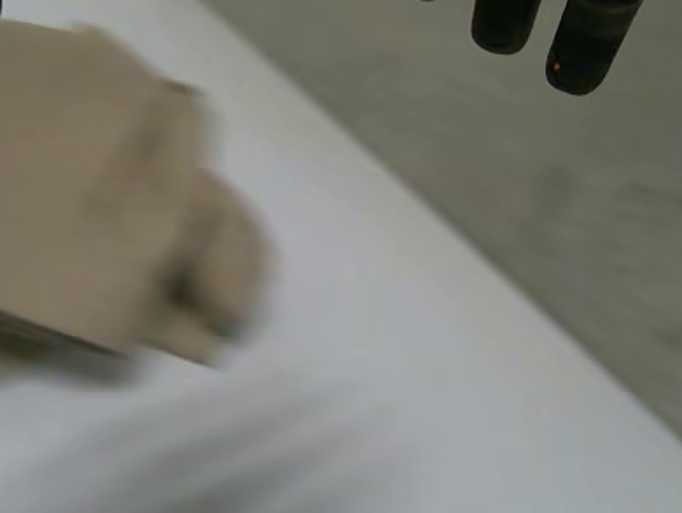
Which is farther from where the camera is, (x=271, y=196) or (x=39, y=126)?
(x=271, y=196)

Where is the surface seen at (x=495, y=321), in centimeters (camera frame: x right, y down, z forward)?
(14.2, 6.0, 65.2)

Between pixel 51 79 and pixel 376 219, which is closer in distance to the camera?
pixel 51 79

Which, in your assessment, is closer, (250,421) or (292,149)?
(250,421)

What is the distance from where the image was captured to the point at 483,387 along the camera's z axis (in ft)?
1.83

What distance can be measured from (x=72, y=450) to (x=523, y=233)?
527 millimetres

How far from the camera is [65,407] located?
340mm

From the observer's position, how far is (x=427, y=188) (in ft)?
2.58

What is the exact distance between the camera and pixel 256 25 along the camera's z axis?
2.962 feet

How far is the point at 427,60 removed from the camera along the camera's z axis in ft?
2.54

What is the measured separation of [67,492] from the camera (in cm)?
30.9

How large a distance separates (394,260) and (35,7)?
1.397ft

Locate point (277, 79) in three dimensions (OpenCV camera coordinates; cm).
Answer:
(-8.0, -22.0, 85.0)

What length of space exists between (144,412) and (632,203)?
1.654ft

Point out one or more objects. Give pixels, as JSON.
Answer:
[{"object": "shorts", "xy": [69, 202]}]

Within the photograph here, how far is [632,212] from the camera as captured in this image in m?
0.67

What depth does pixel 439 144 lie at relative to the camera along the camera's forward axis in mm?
773

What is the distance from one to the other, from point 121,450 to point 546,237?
1.660 ft
